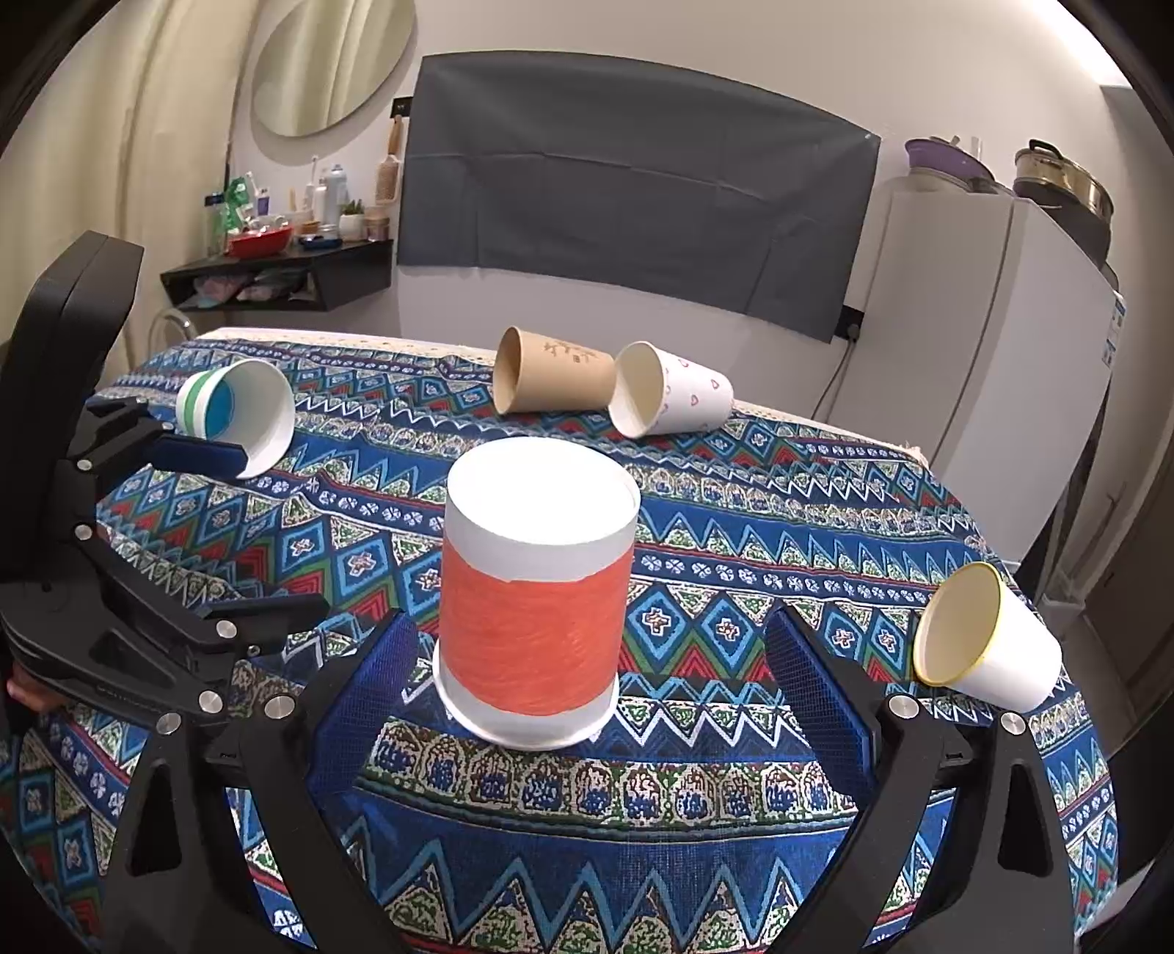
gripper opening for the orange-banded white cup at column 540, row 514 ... 52mm
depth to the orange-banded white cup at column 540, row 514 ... 112mm
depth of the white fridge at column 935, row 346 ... 657mm
